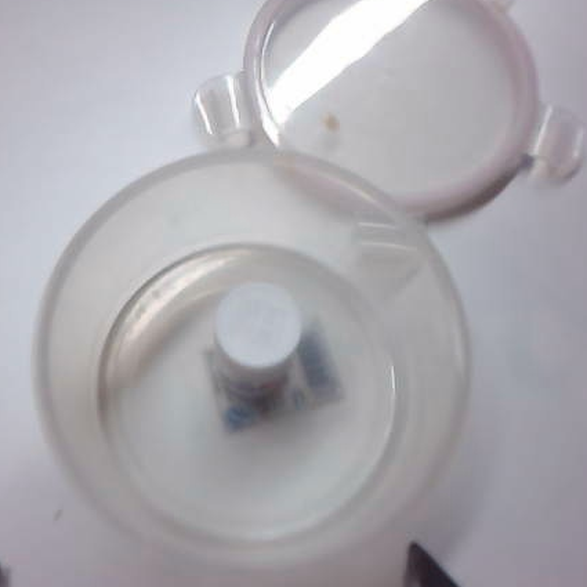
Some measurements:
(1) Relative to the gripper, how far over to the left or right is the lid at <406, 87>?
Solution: 84 millimetres to the right
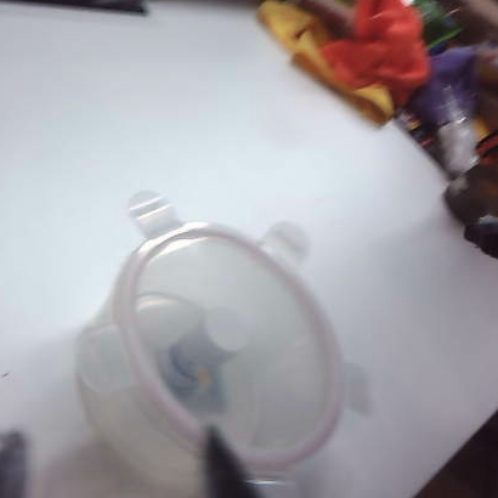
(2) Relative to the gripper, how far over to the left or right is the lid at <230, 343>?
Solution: 45 millimetres to the right
